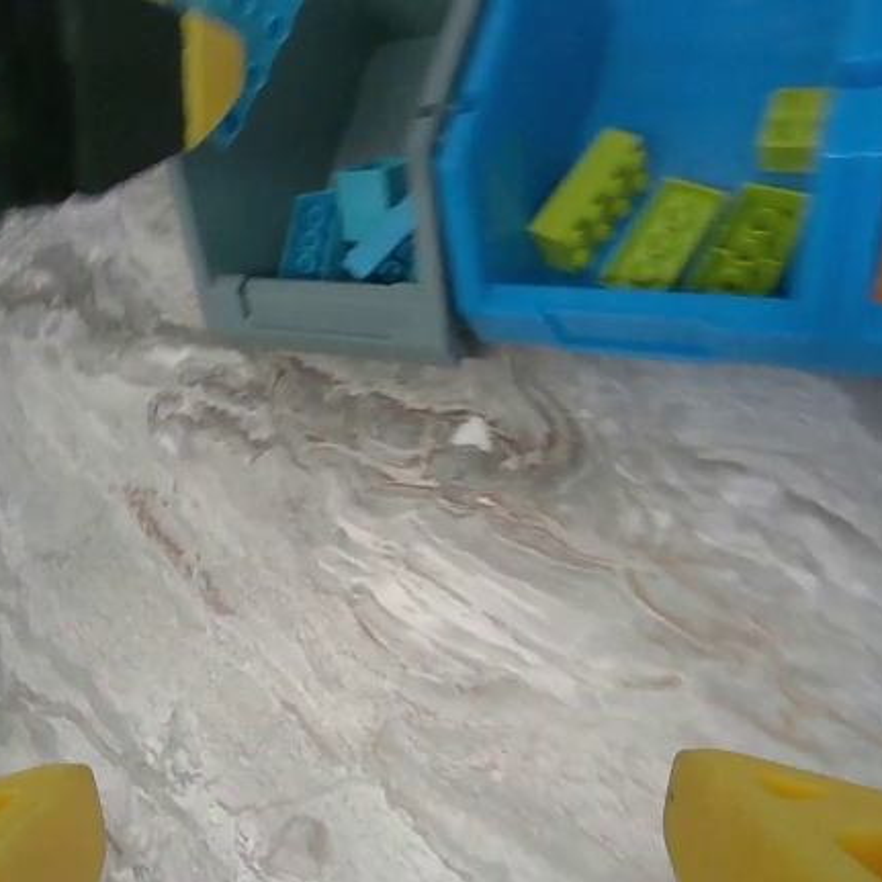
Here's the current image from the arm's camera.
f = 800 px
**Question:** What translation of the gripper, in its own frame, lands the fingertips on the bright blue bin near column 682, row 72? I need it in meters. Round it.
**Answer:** 0.16 m to the right, 0.09 m up and 0.40 m forward

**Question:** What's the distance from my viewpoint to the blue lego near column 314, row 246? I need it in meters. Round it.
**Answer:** 0.46 m

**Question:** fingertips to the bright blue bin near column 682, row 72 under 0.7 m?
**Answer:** Yes

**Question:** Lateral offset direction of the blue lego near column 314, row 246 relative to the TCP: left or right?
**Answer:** Left

